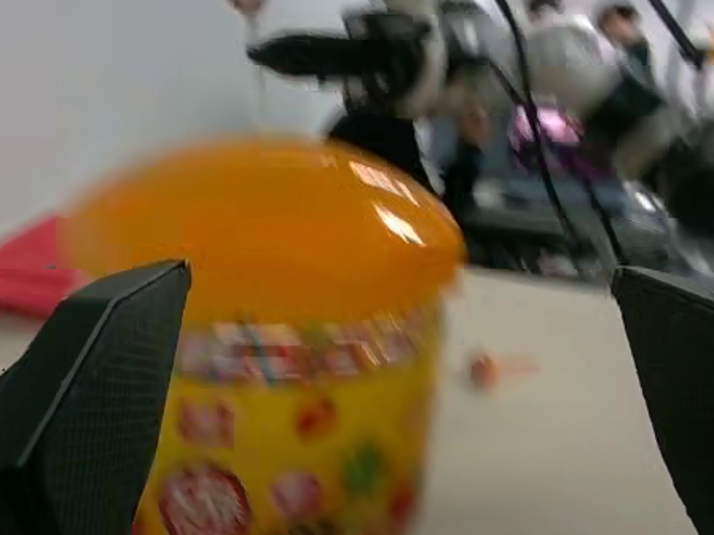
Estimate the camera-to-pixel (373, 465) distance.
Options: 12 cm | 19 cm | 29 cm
19 cm
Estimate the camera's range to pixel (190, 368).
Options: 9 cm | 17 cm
17 cm
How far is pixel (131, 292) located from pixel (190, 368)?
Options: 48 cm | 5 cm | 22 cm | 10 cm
10 cm
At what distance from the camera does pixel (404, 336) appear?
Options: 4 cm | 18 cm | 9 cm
18 cm
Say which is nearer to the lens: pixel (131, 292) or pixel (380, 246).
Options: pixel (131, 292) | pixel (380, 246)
pixel (131, 292)
